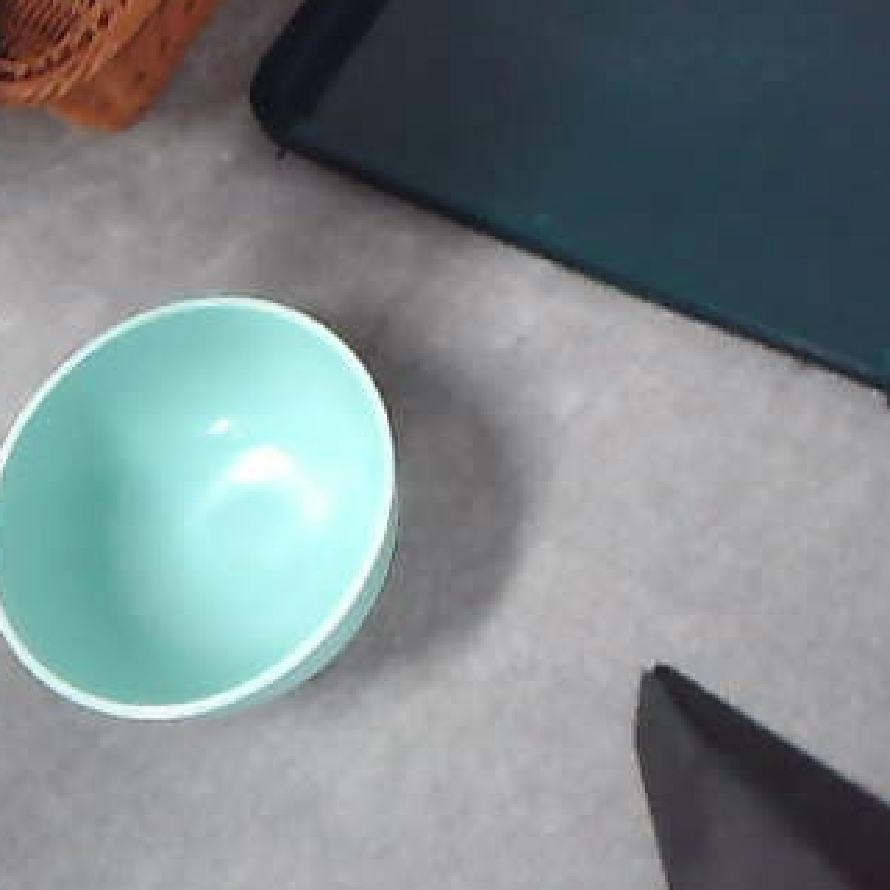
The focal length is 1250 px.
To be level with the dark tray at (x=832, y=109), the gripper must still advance 11 in.
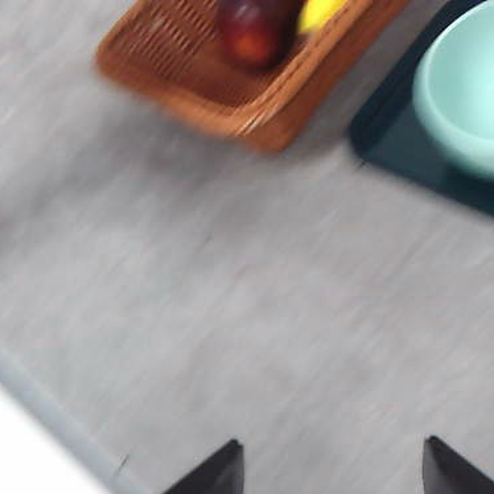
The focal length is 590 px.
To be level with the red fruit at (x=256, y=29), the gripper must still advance 16 in.
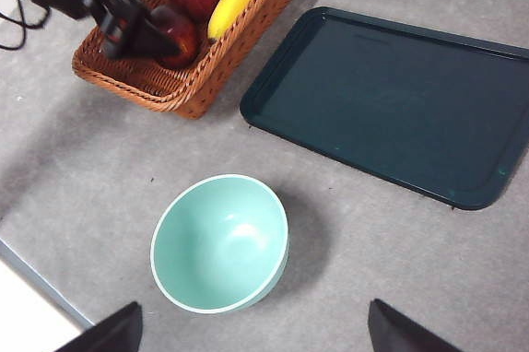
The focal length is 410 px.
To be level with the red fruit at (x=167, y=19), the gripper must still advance 16 in.
